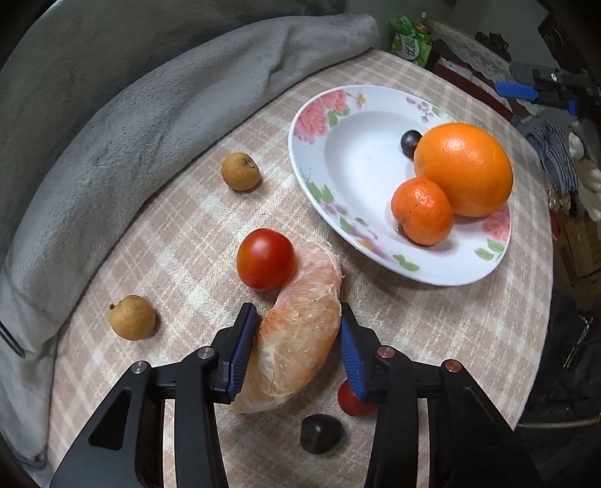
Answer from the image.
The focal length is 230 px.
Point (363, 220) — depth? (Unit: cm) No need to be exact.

~13 cm.

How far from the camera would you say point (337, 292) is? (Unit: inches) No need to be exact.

~4 in.

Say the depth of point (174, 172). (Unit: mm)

~156 mm.

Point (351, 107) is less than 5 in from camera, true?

No.

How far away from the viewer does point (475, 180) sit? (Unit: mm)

~100 mm.

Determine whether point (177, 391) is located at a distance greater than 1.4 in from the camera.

Yes.

